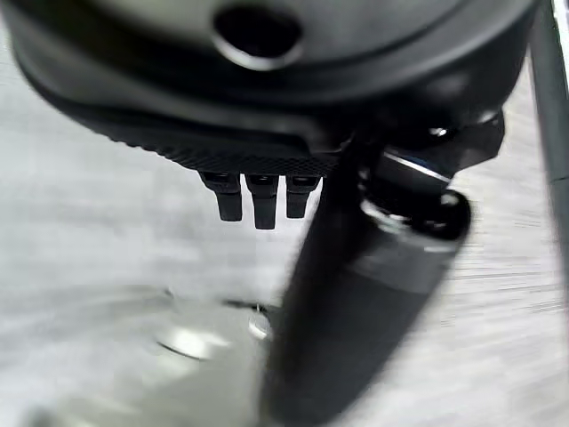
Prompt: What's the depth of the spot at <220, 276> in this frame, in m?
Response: 0.598 meters, roughly.

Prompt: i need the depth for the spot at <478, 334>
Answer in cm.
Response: Close to 94.6 centimeters.

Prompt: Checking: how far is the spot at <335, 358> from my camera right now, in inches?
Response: Roughly 3.4 inches from the viewpoint.

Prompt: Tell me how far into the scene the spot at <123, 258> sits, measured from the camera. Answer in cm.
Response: 54.1 centimeters from the camera.

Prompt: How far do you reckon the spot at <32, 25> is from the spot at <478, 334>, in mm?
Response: That's roughly 1201 millimeters.

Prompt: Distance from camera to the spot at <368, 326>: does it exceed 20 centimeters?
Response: no

